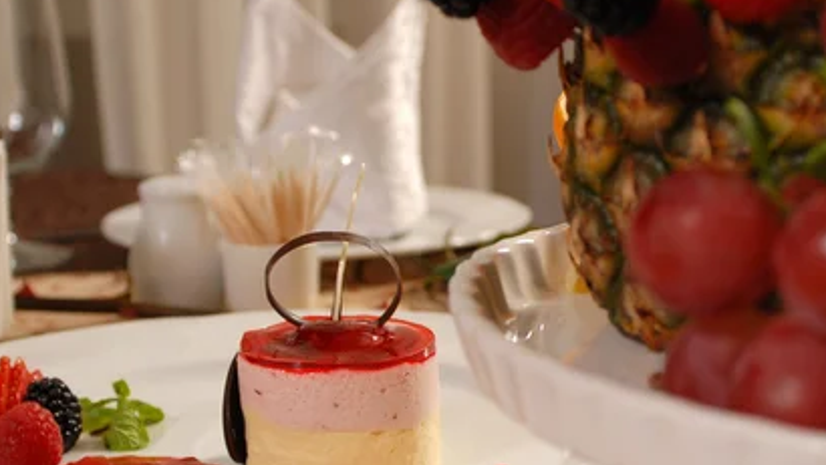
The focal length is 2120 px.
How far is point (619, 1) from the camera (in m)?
0.467
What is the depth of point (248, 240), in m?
0.916
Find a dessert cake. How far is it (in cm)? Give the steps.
Location: (339, 405)
Edge pixels: (230, 391), (438, 417)
Span in pixels = sqrt((438 - 230)^2 + (417 - 391)^2) = 210 px
Physical span ≈ 6.9 cm
Distance = focal length * physical span / span in pixels = 2120 * 6.9 / 210 = 69.7 cm
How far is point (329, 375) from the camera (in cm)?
69.3
